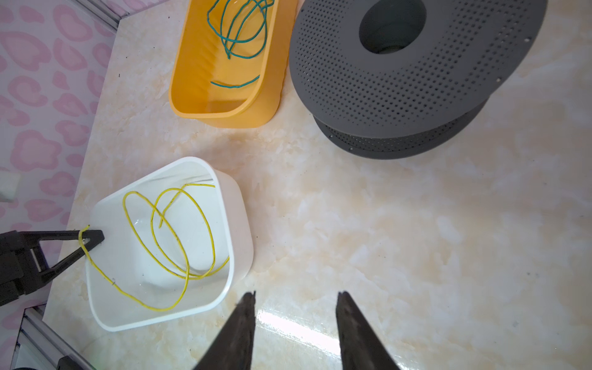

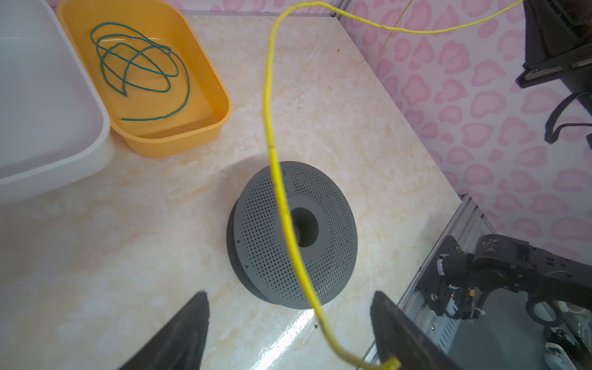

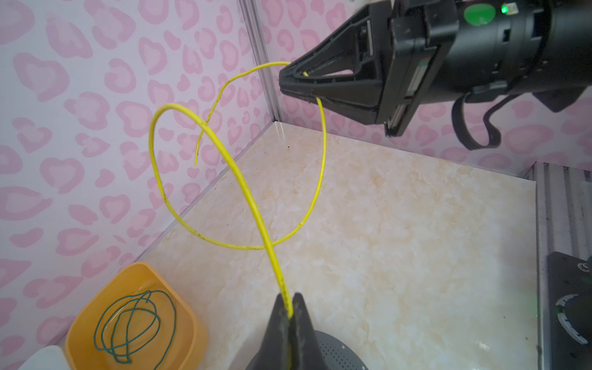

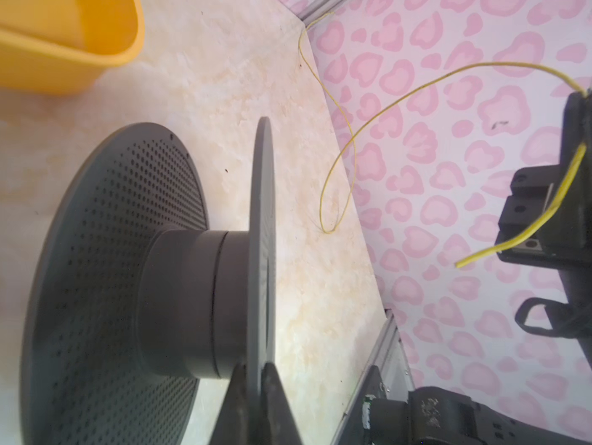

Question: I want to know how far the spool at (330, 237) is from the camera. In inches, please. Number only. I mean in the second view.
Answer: 12.5

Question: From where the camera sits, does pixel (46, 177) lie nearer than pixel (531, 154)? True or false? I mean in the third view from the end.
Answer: true

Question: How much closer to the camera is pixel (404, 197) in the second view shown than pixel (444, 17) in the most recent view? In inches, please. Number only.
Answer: 4.2

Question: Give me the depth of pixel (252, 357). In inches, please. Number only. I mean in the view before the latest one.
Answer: 13.9

